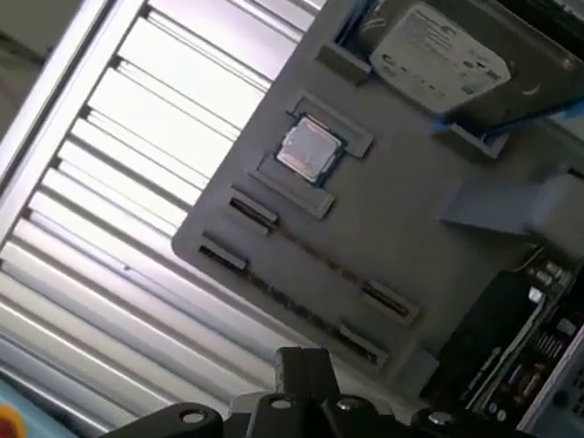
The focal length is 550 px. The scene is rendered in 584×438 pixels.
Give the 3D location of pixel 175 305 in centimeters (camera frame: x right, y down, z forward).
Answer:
(-8.0, 5.9, 37.0)

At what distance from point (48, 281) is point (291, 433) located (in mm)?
311

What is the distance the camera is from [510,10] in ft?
0.730

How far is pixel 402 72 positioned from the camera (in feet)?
1.062

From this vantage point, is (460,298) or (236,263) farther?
(460,298)

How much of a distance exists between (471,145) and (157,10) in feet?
0.728

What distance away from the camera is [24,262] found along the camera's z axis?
362mm

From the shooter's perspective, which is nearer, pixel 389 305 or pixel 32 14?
pixel 389 305

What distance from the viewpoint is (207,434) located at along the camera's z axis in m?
0.106

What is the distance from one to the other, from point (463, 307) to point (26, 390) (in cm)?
30.5

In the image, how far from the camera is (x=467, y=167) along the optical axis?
37.1cm

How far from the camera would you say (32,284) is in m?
0.364

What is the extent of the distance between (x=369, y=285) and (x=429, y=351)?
0.060m

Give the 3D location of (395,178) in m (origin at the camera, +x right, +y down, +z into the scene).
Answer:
(0.069, -0.027, 0.368)

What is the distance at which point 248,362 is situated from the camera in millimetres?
376

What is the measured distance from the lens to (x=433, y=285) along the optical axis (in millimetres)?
373

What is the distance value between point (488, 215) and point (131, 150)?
0.746 feet

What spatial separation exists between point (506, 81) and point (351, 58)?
3.72 inches

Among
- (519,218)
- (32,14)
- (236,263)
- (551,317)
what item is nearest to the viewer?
(519,218)

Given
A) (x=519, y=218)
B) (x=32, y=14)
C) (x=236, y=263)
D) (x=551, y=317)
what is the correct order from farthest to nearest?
(x=32, y=14)
(x=551, y=317)
(x=236, y=263)
(x=519, y=218)

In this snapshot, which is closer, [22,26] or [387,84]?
[387,84]

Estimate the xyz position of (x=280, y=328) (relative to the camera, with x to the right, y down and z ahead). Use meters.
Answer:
(-0.008, 0.075, 0.376)

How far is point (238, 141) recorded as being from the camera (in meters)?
0.360
